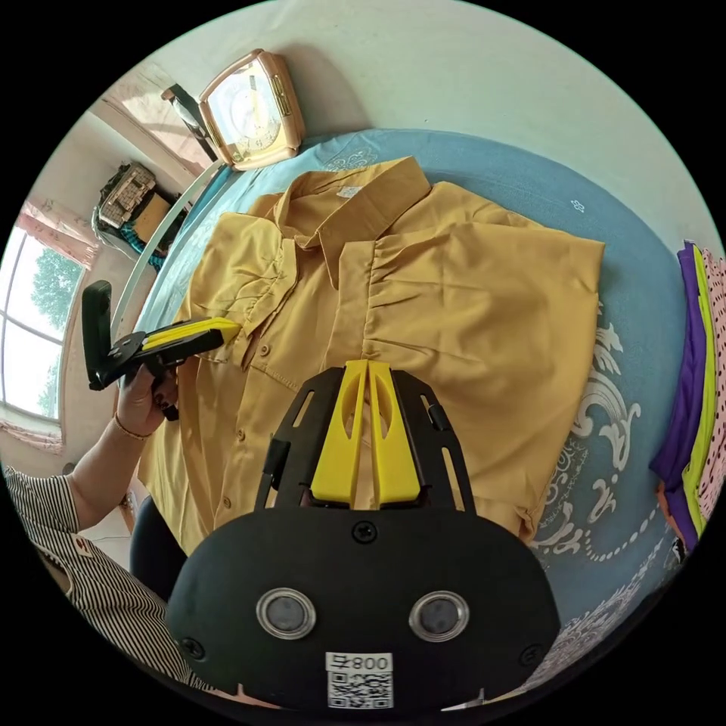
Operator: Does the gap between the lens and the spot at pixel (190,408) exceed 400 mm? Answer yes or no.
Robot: no
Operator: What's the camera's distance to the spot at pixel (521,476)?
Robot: 118 mm.
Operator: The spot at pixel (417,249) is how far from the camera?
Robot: Close to 173 mm.
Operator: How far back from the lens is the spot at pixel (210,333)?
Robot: Roughly 201 mm from the viewpoint.
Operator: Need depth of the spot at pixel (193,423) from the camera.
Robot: I'd estimate 241 mm.
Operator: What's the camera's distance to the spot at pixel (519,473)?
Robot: Depth: 120 mm.
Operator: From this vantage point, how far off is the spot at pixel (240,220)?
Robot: I'd say 281 mm.
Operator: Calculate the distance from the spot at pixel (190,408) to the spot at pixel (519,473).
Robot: roughly 390 mm
